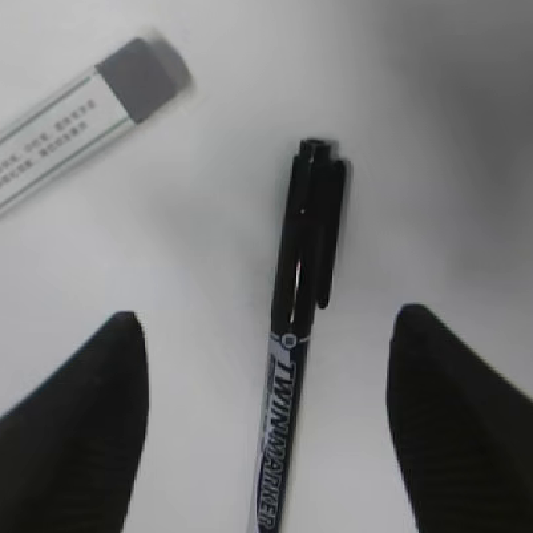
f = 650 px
In the wrist camera, up or down from the end effector centerline, how far is the eraser seen at (110, 99)?
3.7 cm up in the tool frame.
How far does the black pen seen at (315, 198) sit from the gripper fingertips?
Looks like 4.6 cm.
Along the approach vector, what's the offset from the TCP to the eraser seen at (110, 99)?
4.7 cm.
How far does the eraser seen at (110, 99) sit to either side of the jaws?
Just about 3.5 cm to the left.
